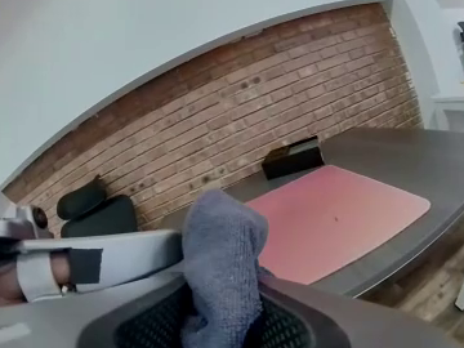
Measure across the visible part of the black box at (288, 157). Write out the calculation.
True span ≈ 24.3 cm
Endpoints: (262, 165), (319, 150)
Span in pixels = sqrt((319 - 262)^2 + (165 - 150)^2) = 59 px
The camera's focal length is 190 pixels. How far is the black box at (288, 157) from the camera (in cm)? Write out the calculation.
Depth = focal length * true span / span in pixels = 190 * 24.3 / 59 = 78.3 cm
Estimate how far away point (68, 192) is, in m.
1.042
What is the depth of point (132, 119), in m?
0.960
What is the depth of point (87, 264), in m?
0.095
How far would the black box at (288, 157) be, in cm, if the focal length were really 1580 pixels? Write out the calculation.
Depth = focal length * true span / span in pixels = 1580 * 24.3 / 59 = 650.7 cm
